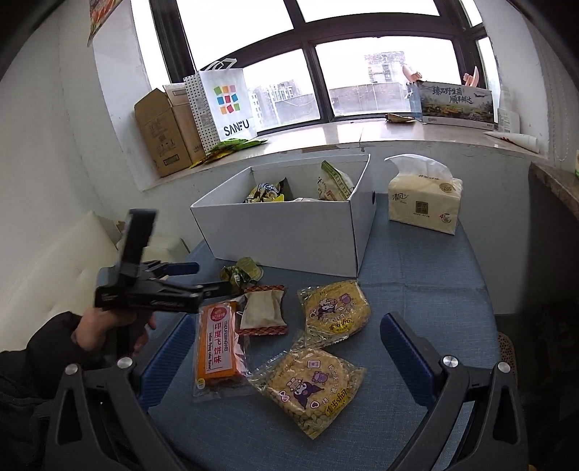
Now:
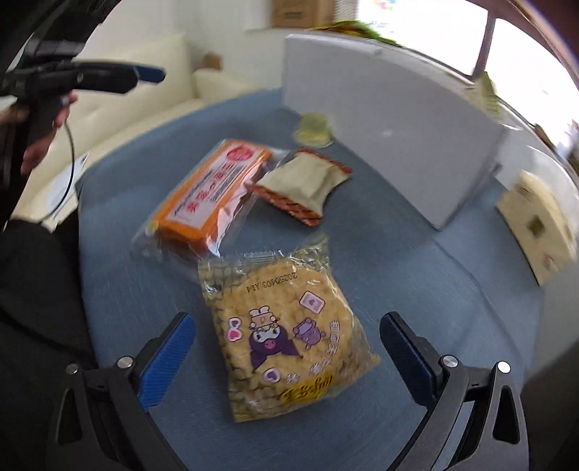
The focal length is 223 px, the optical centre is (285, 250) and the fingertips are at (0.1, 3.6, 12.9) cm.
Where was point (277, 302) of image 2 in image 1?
[297, 373]
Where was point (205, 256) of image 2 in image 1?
[244, 379]
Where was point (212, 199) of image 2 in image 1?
[225, 349]
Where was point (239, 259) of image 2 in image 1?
[266, 365]
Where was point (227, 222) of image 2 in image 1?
[243, 356]
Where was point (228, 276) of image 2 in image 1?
[266, 375]
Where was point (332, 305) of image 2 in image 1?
[324, 359]
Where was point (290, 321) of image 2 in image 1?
[308, 377]
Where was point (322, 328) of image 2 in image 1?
[325, 371]
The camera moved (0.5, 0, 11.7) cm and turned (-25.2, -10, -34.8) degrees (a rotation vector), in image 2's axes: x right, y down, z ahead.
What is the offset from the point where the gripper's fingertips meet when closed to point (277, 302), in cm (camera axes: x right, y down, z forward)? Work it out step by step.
Same point in image 1: (297, 373)
Lens distortion: too large to triangulate
Depth by eye ≈ 12.5 cm
Right of the camera = (x - centre x) * depth / focal length = (277 - 285) * 12.5 / 223 = -0.4 cm
Down from the camera = (y - centre y) * depth / focal length = (302 - 250) * 12.5 / 223 = 2.9 cm
From the fingertips = (right, down, depth) - fingertips = (-0.4, 2.9, 12.5) - (0.1, 3.6, 12.9) = (-0.5, -0.7, -0.4) cm
Between the fingers? yes
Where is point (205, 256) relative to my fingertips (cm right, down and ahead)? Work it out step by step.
Same point in image 1: (244, 379)
Lens distortion: too large to triangulate
Depth by eye ≈ 15.1 cm
Right of the camera ≈ -5.7 cm
Down from the camera ≈ 0.4 cm
From the fingertips = (right, down, depth) - fingertips = (-5.7, 0.4, 15.1) - (0.1, 3.6, 12.9) = (-5.8, -3.2, 2.2) cm
Between the fingers? no
